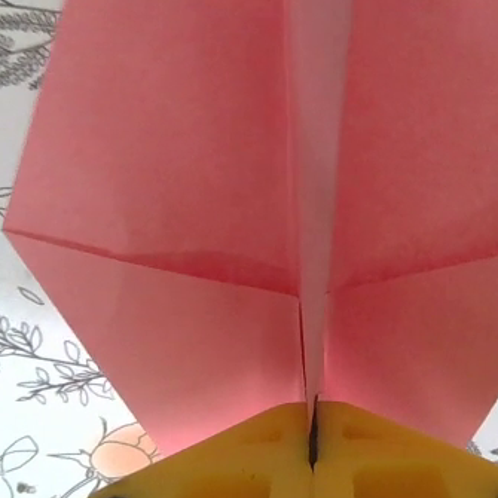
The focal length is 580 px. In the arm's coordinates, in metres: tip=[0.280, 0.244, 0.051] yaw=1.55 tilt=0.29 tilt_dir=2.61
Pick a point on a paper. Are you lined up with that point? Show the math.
Paper: at (308, 180)
Spot straight below the gripper: (295, 374)
Offset right in the image: about 0.003 m
Offset up in the image: about 0.037 m
Image right, in the arm's axes = (cos(yaw), sin(yaw)) = (cos(1.55), sin(1.55)) = (0.021, 1.000)
Image up, in the arm's axes = (-sin(yaw), cos(yaw)) = (-1.000, 0.021)
Move = offset right * image right + offset up * image up = 0.003 * (0.021, 1.000) + 0.037 * (-1.000, 0.021) = (-0.037, 0.004) m
New position = tip + move = (0.280, 0.244) + (-0.037, 0.004) = (0.243, 0.248) m
Length of the move = sqrt((-0.037)^2 + 0.004^2) = 0.037 m
Lined up (within 0.02 m)? 0.037 >= 0.02, so no
